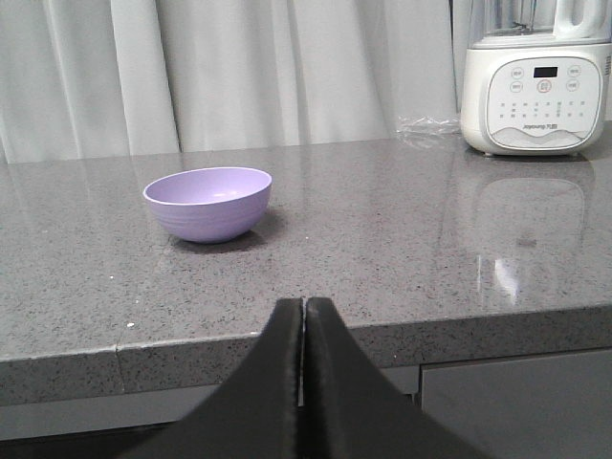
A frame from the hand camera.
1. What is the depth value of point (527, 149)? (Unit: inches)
about 28 inches
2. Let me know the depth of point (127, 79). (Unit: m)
about 0.88 meters
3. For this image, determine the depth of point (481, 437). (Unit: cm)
about 42 centimeters
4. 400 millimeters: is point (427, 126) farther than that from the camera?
yes
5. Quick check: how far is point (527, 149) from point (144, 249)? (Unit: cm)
about 56 centimeters
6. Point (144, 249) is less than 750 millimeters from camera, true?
yes
